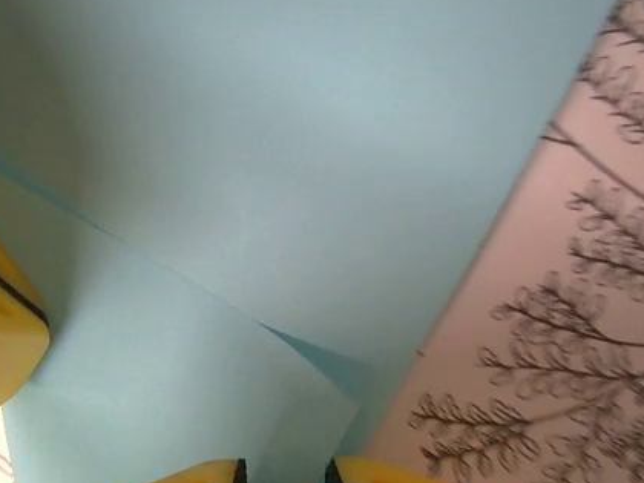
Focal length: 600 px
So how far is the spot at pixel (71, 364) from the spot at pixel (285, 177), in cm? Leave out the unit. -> 5.1
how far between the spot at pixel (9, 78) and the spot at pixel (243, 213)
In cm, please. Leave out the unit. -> 5.0
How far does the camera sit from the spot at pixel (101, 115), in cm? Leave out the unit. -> 10.3
